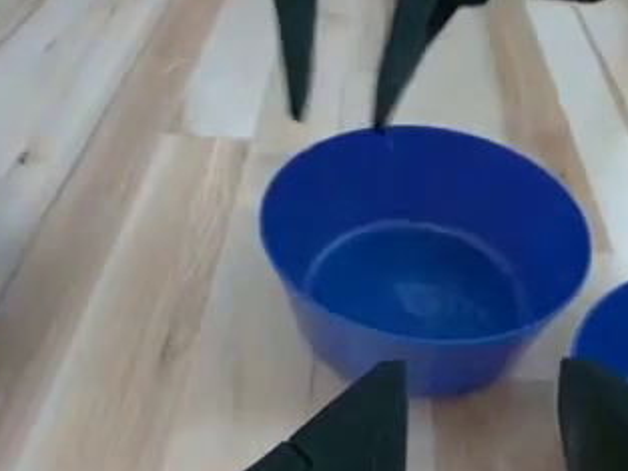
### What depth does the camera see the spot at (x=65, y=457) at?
Its depth is about 0.221 m.

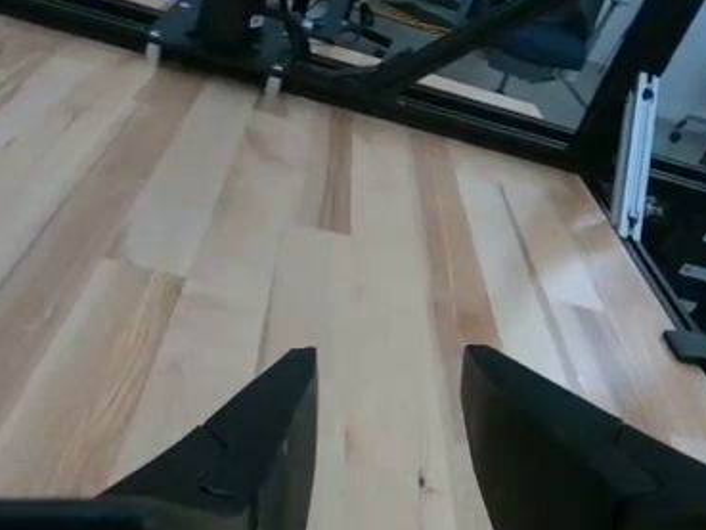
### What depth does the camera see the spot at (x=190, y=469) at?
Its depth is about 0.063 m.

